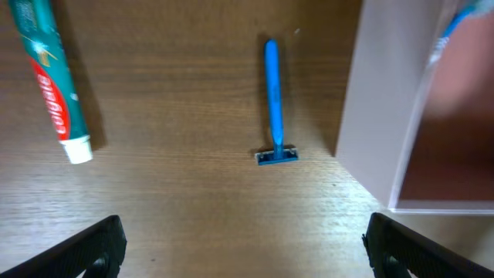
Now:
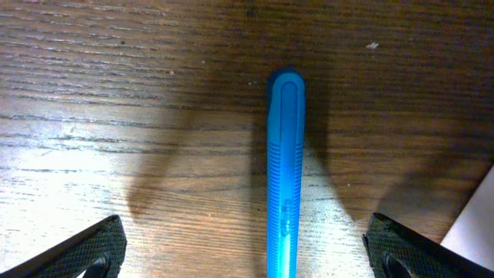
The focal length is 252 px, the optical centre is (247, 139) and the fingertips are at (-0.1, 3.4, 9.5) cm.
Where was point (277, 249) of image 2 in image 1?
[274, 110]
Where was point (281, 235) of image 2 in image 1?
[275, 103]
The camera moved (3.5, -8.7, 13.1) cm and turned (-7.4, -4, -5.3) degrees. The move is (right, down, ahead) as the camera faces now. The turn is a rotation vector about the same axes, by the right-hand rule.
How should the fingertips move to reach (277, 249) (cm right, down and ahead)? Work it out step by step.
In image 1: (274, 110)
Lens distortion: small
Corrected for the turn = (274, 110) rotated by (7.4, 4, 5.3) degrees = (297, 79)
Disparity in y = 79 − 249 = -170 px
Pixels from centre = 79 − 139 = -60 px
Depth = (focal length × move down − pixels from centre × move ahead) / disparity = (252 × (-8.7) − (-60) × 13.1) / (-170) = (-2192.4 − (-786)) / (-170) = -1406.4 / (-170) = 8.3 cm
Right of the camera = (x − centre x) × depth / focal length = (277 − 247) × 8.3 / 252 = 1.0 cm
Down from the camera = (y − centre y) × depth / focal length = (249 − 139) × 8.3 / 252 = 3.6 cm
Offset = (right, down, depth) − fingertips = (1.0, 3.6, 8.3) − (-0.1, 3.4, 9.5) = (1.1, 0.2, -1.2) cm
Between the fingers? yes
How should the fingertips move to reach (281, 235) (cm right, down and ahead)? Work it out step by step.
In image 1: (275, 103)
Lens distortion: small
Corrected for the turn = (275, 103) rotated by (7.4, 4, 5.3) degrees = (299, 72)
Disparity in y = 72 − 235 = -163 px
Pixels from centre = 72 − 139 = -67 px
Depth = (focal length × move down − pixels from centre × move ahead) / disparity = (252 × (-8.7) − (-67) × 13.1) / (-163) = (-2192.4 − (-877.7)) / (-163) = -1314.7 / (-163) = 8.1 cm
Right of the camera = (x − centre x) × depth / focal length = (281 − 247) × 8.1 / 252 = 1.1 cm
Down from the camera = (y − centre y) × depth / focal length = (235 − 139) × 8.1 / 252 = 3.1 cm
Offset = (right, down, depth) − fingertips = (1.1, 3.1, 8.1) − (-0.1, 3.4, 9.5) = (1.2, -0.3, -1.4) cm
Between the fingers? yes
